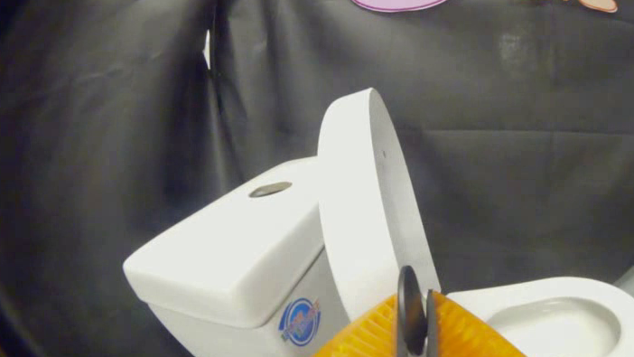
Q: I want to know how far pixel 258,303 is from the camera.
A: Approximately 14.6 cm.
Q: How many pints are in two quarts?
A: Four pints
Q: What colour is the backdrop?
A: The backdrop is black.
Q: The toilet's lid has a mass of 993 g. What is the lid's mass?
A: The lid's mass is 993 g.
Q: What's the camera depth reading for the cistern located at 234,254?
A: Approximately 16.9 cm.
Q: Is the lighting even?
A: No, the white surfaces are brightly lit while the left side falls into shadow.
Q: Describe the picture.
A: A tilted view shows a white toilet with its lid raised in front of a dark sheet, with orange gripper fingers at the bottom edge.
